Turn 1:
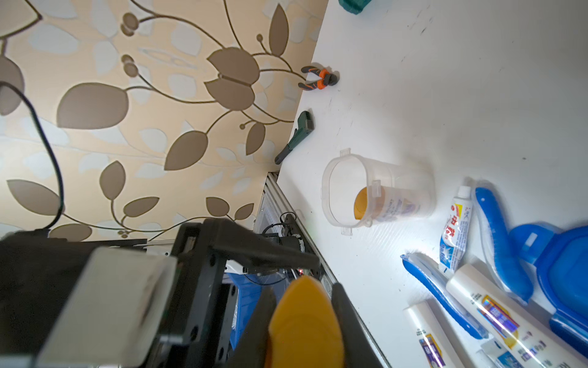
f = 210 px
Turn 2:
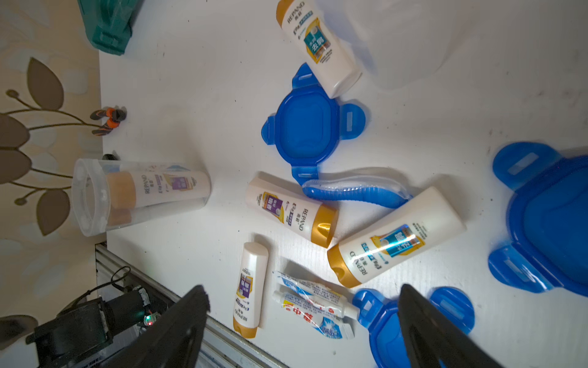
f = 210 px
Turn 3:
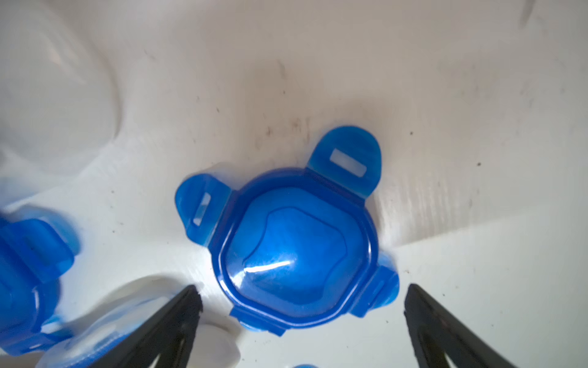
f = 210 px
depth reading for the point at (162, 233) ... 4.5 inches.
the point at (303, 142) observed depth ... 4.0 inches.
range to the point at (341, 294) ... 4.5 inches.
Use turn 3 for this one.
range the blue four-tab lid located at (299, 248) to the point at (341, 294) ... 1.4 inches.
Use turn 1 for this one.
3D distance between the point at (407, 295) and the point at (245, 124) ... 22.1 inches.
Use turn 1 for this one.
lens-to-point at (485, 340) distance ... 8.7 inches.
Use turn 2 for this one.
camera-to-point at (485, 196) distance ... 6.6 inches.
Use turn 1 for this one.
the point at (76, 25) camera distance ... 16.1 inches.
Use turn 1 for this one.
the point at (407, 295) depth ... 11.6 inches.
